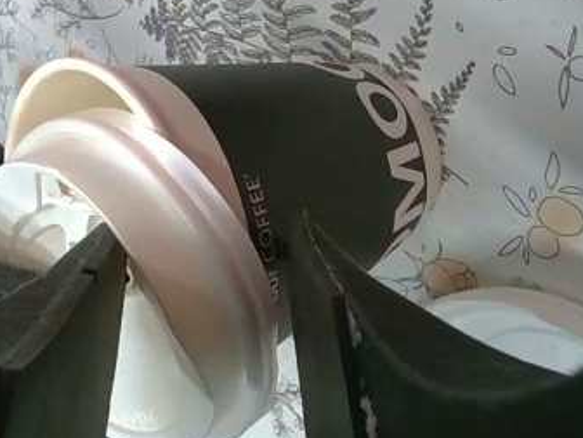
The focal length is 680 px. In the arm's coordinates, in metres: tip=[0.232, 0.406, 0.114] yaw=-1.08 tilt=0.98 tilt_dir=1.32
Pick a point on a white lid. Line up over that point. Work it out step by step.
White lid: at (196, 353)
Where the gripper would land: (338, 189)
Gap right in the picture: about 0.011 m (measured parallel to the ground, though from here the point appears left of the landing spot)
Gap up in the picture: about -0.018 m
Picture right, in the arm's axes = (cos(yaw), sin(yaw)) = (cos(-1.08), sin(-1.08)) = (0.471, -0.882)
Picture up, in the arm's axes = (-sin(yaw), cos(yaw)) = (0.882, 0.471)
Move = gap right * picture right + gap up * picture up = 0.011 * (0.471, -0.882) + (-0.018) * (0.882, 0.471) = (-0.011, -0.018) m
Goal = tip + move = (0.232, 0.406) + (-0.011, -0.018) = (0.221, 0.388) m
Length of the move = sqrt((-0.011)^2 + (-0.018)^2) = 0.021 m
Lined up before the move (within 0.02 m)? 0.021 >= 0.02, so no
